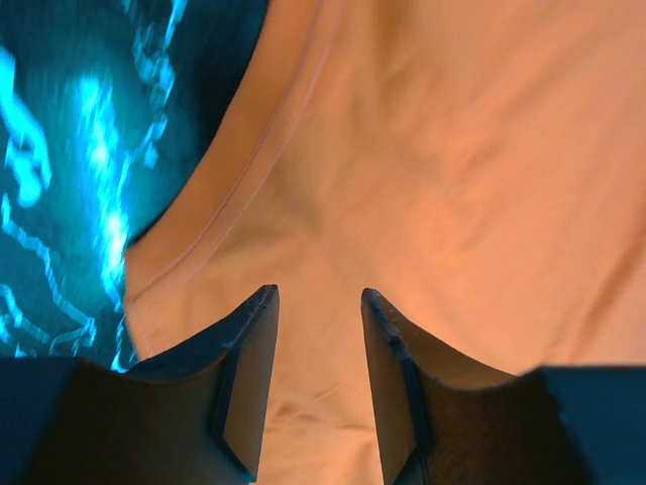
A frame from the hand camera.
camera range to point column 438, row 114 (m)	0.180
depth reading for point column 345, row 70 (m)	0.160
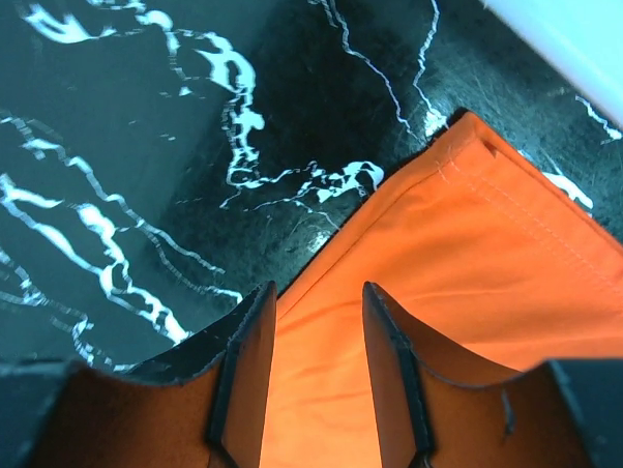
camera range to point column 562, row 143 (m)	0.161
depth reading for point column 387, row 327 (m)	0.100
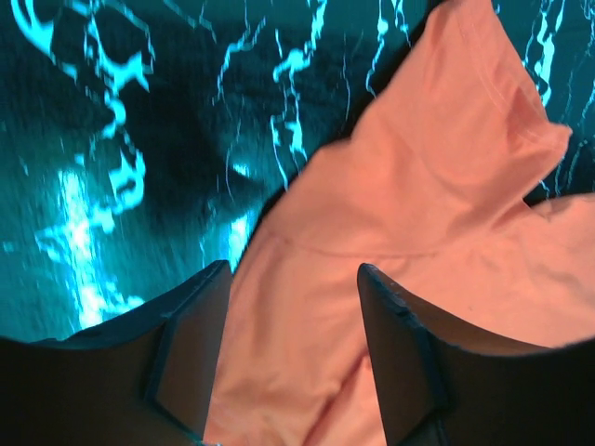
camera range to point column 573, row 147 (m)	0.296
depth reading for point column 361, row 190 (m)	0.225
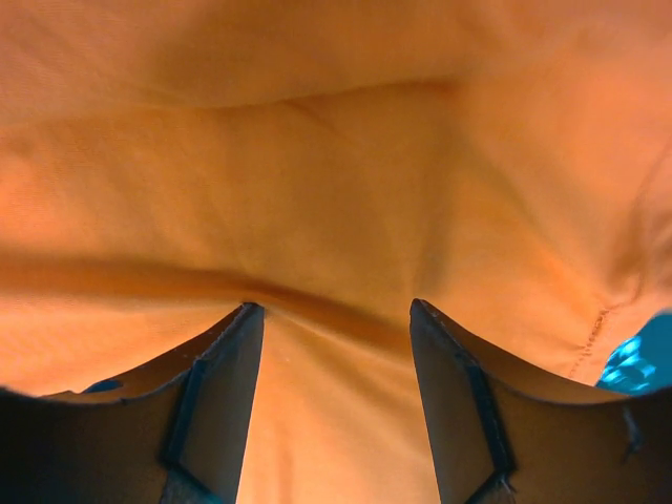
camera range to point column 251, row 471 (m)	0.199
depth reading for point column 433, row 81 (m)	0.116
